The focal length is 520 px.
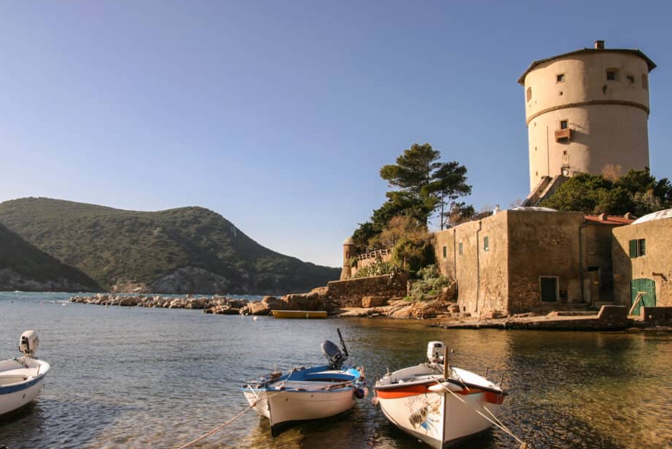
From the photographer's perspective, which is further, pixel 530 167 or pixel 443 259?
pixel 530 167

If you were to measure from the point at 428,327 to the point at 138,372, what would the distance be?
1590cm

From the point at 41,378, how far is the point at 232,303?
40.3 meters

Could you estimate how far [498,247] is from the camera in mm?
28091

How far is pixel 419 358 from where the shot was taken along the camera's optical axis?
15769 millimetres

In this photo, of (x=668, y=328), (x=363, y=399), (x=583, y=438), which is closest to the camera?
(x=583, y=438)

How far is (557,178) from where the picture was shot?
39963mm

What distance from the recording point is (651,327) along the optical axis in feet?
76.3

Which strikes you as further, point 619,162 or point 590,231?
point 619,162

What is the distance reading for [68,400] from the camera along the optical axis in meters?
11.1

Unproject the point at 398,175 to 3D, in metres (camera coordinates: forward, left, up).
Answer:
(51.92, -6.21, 4.89)

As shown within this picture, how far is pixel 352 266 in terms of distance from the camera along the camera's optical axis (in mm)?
52230

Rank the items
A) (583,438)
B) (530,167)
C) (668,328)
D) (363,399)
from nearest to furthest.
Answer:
(583,438) → (363,399) → (668,328) → (530,167)

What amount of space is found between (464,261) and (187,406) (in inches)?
965

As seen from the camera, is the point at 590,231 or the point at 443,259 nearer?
the point at 590,231

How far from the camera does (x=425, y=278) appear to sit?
121ft

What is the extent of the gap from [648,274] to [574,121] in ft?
64.1

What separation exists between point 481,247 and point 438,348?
68.2ft

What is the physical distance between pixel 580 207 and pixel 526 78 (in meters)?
15.5

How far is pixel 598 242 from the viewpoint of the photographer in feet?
91.0

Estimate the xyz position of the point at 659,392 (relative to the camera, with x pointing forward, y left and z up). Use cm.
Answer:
(1157, -708, -368)

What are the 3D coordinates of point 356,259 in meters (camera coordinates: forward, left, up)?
(51.70, -2.03, -3.43)

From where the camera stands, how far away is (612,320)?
23.5 m
